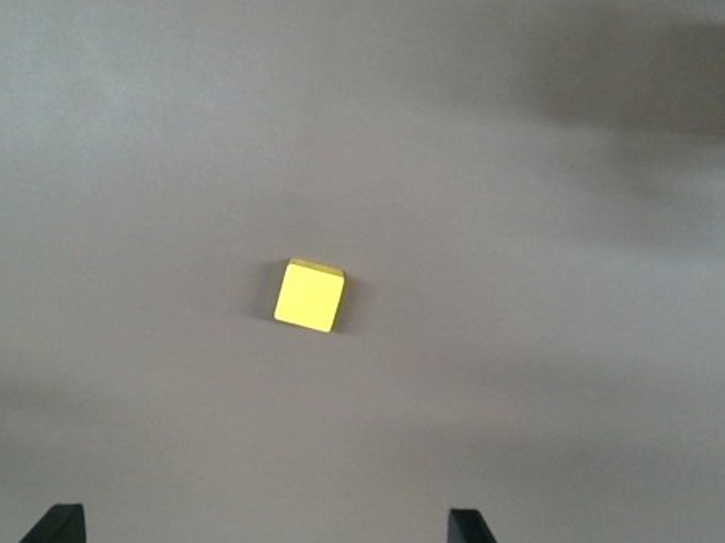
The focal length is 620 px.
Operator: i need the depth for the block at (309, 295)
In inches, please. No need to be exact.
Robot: 20 inches.
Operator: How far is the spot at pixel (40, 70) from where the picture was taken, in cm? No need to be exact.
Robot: 53 centimeters.
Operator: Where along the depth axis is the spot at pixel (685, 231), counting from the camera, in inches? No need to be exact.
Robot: 23 inches.
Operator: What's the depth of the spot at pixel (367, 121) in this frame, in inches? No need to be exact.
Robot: 22 inches.
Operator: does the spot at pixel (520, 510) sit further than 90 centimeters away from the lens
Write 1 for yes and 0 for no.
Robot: 0
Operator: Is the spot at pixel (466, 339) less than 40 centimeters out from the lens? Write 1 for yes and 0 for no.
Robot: 0
